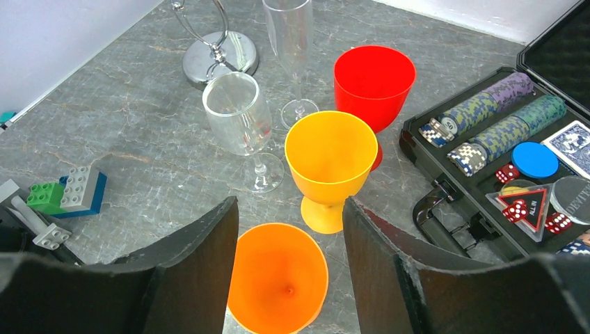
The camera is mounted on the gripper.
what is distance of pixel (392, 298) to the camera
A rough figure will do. Measured from the camera, pixel (392, 298) is 8 cm away.
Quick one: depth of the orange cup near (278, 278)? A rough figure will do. The orange cup near (278, 278) appears at a camera distance of 32 cm.
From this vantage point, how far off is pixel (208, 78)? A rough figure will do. Along the camera's viewing axis, pixel (208, 78) is 54 cm out.
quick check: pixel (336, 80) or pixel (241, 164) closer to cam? Of pixel (241, 164) and pixel (336, 80), the one nearer the lens is pixel (336, 80).
